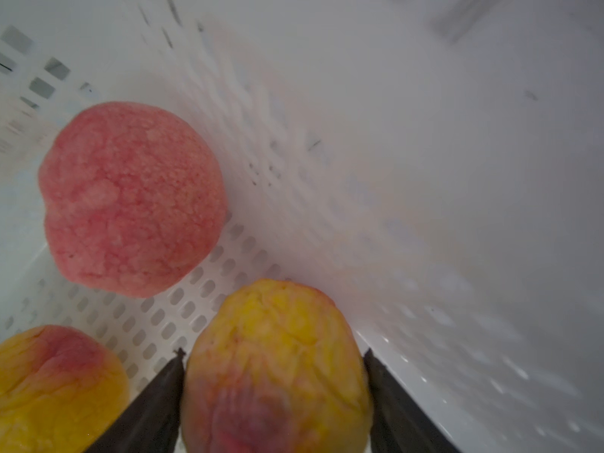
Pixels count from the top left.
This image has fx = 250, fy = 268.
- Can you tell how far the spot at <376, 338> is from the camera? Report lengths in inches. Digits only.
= 4.9
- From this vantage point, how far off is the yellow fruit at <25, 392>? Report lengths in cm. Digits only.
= 8.8
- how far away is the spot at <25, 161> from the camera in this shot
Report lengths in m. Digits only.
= 0.103
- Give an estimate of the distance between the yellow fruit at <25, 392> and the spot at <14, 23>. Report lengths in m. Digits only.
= 0.127
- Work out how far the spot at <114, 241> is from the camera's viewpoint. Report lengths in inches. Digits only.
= 2.9
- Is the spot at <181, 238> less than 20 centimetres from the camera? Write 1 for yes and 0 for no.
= 1
